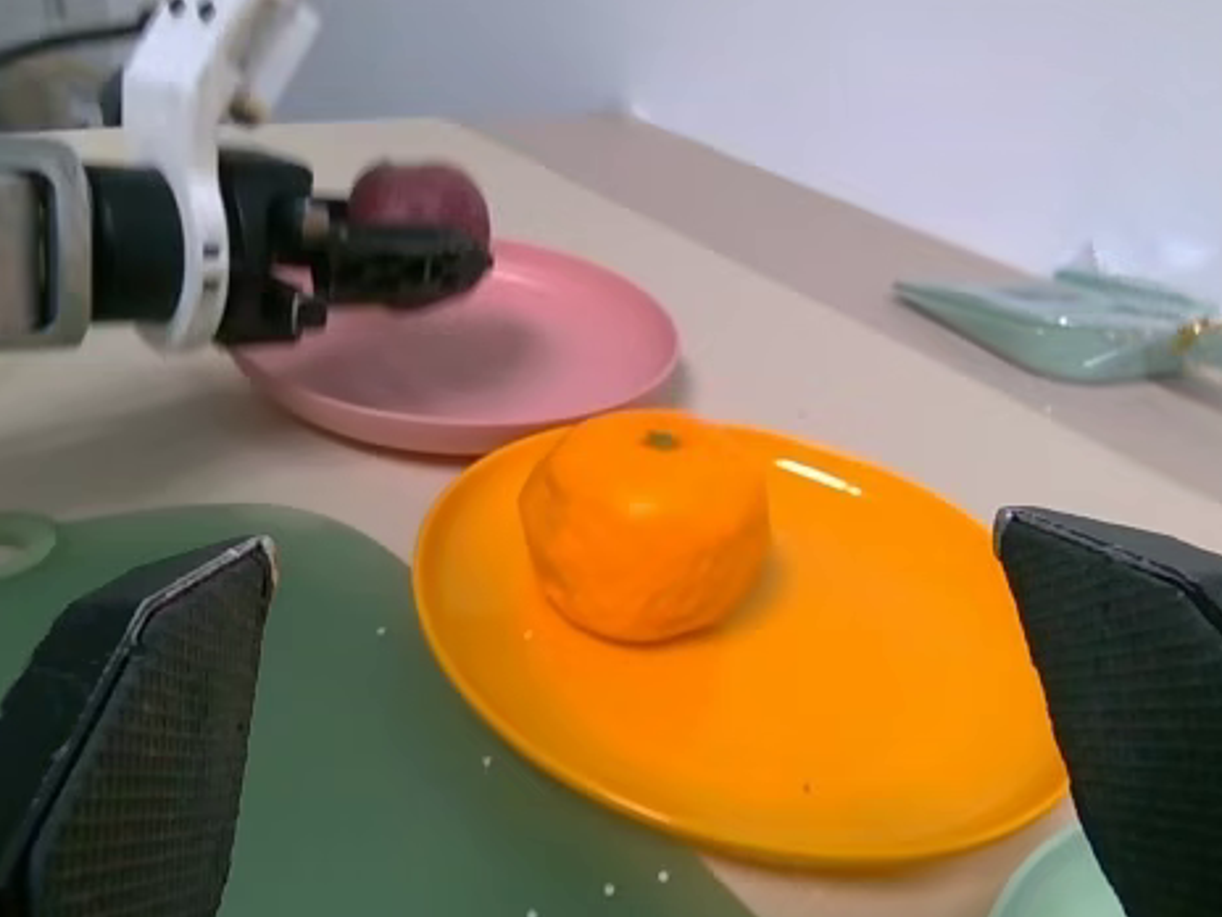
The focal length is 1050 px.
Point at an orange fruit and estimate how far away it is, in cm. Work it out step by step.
Location: (646, 536)
Endpoints: (525, 536), (766, 515)
Apparent span = √((766 - 525)² + (536 - 515)²) = 242 px
True span ≈ 6.6 cm
Depth = focal length · true span / apparent span = 1050 · 6.6 / 242 = 28.6 cm
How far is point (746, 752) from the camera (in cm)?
26.7
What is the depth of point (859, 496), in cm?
36.2
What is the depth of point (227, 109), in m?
0.32
